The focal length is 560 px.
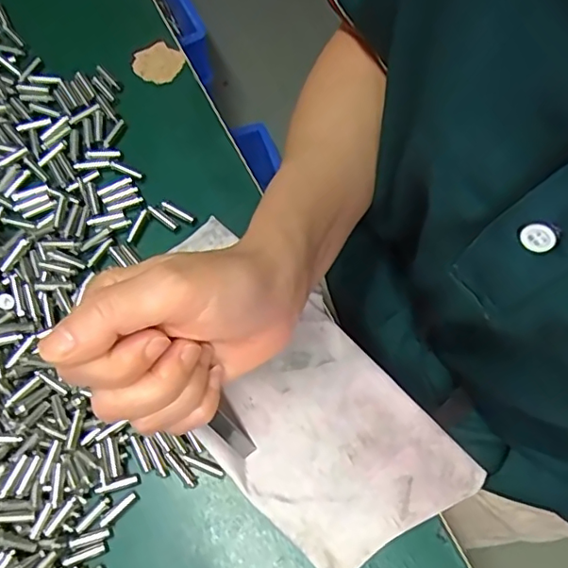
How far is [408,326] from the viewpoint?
0.40m

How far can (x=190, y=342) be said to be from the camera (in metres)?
0.21

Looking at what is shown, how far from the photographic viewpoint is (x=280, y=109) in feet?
5.73

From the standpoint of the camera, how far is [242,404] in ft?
0.91

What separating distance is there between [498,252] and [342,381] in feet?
0.36

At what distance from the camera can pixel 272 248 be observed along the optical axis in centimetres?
23.6

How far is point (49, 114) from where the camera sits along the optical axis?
33.1 cm

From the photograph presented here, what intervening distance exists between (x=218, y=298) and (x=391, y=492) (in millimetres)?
133

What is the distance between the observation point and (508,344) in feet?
0.78

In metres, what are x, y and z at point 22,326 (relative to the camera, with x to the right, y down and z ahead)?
(-0.137, 0.022, 0.282)

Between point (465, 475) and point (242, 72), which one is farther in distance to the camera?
point (242, 72)

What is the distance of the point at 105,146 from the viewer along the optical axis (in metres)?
0.33

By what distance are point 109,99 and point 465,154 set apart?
0.745 feet

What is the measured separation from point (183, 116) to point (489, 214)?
20.5 cm

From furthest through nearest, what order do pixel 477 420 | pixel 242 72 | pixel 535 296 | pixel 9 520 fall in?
1. pixel 242 72
2. pixel 477 420
3. pixel 9 520
4. pixel 535 296

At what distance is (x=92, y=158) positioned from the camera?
0.32m

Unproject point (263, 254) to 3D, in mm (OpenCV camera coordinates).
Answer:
(-9, -12, 230)

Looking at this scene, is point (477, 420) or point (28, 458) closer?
point (28, 458)

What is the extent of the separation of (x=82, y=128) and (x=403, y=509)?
275 millimetres

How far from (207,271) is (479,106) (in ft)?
0.36

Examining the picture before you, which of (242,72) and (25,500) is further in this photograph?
(242,72)

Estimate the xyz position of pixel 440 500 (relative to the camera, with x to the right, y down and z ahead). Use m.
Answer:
(0.073, 0.102, 0.260)

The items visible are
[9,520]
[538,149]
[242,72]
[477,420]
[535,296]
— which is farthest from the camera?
[242,72]
